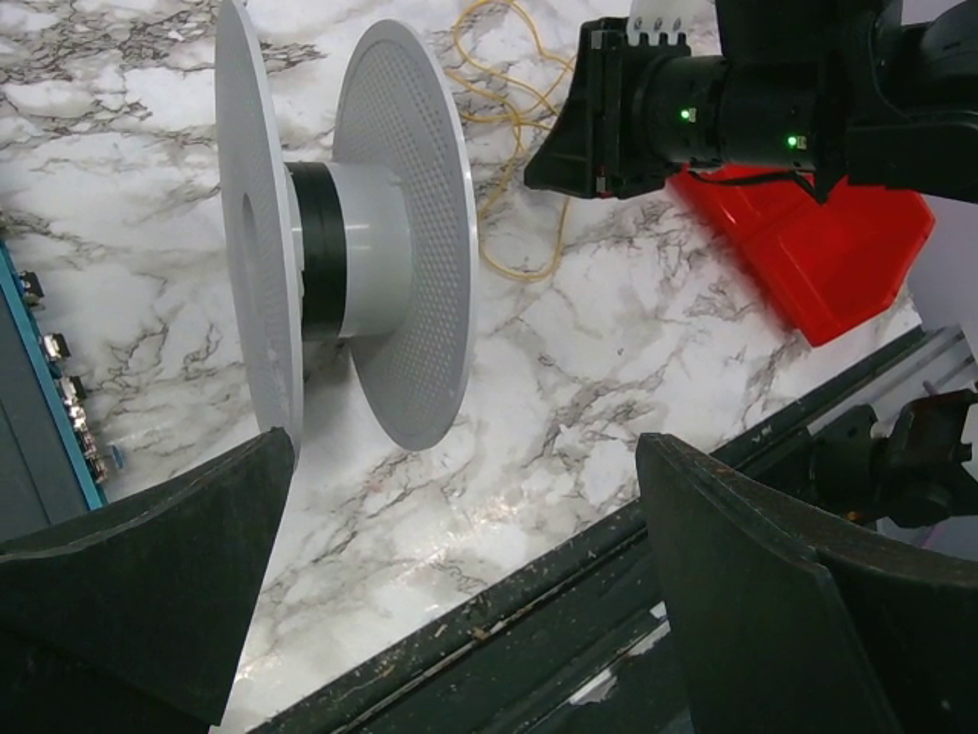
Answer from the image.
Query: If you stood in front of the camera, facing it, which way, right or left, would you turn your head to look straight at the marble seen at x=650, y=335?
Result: left
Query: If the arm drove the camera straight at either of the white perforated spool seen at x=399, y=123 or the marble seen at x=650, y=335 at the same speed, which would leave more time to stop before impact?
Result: the marble
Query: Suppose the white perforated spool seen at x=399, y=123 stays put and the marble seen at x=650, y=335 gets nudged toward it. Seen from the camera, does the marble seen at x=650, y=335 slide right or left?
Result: left
